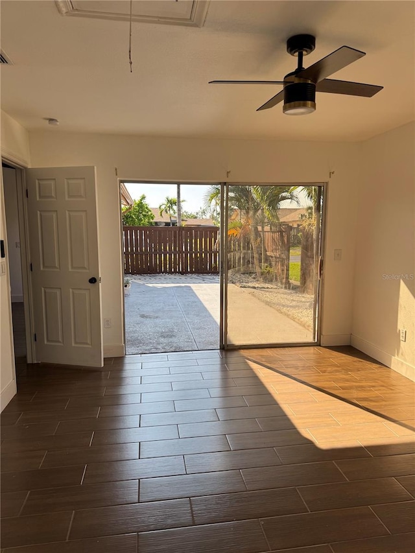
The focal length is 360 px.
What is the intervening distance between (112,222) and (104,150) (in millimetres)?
767

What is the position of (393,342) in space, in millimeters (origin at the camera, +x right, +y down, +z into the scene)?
(1960, 698, 3793)

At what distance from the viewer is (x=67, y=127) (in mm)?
3572

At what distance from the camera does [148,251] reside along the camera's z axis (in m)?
10.4

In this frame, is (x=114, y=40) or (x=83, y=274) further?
(x=83, y=274)

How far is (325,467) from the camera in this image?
224cm

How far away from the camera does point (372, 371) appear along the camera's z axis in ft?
12.2

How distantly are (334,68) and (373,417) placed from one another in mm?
2469

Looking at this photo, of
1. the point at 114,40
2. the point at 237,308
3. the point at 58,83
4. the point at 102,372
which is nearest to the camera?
the point at 114,40

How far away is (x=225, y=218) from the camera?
13.9ft

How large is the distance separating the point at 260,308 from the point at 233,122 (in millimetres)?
2156

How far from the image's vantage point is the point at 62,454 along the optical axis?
234 cm

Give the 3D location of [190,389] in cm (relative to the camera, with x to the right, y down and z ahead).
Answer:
(-15, 103, 326)

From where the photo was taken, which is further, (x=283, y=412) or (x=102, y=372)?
(x=102, y=372)

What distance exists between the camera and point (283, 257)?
14.4 feet

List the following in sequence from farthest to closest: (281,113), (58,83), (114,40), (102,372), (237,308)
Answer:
(237,308) > (102,372) > (281,113) > (58,83) > (114,40)

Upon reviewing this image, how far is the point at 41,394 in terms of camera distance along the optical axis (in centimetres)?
319

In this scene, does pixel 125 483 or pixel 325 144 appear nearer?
pixel 125 483

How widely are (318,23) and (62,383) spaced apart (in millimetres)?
3401

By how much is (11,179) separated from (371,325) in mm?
6777

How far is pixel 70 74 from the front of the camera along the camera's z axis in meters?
2.33

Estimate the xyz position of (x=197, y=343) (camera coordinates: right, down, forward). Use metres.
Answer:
(-0.13, 0.86, 4.61)

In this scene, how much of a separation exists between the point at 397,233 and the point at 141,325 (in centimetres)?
365
